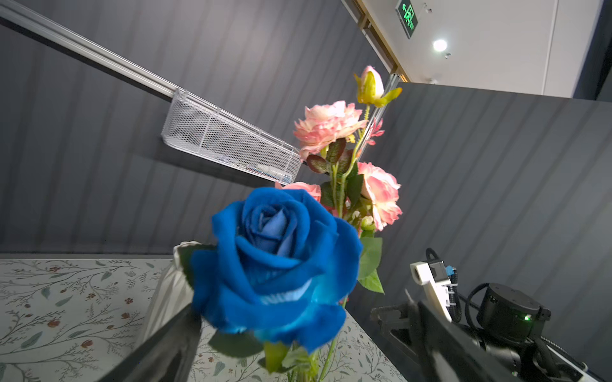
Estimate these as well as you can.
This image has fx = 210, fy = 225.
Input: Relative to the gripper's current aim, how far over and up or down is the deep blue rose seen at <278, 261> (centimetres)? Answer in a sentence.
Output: Go 0.9 centimeters to the left and 3.3 centimeters up.
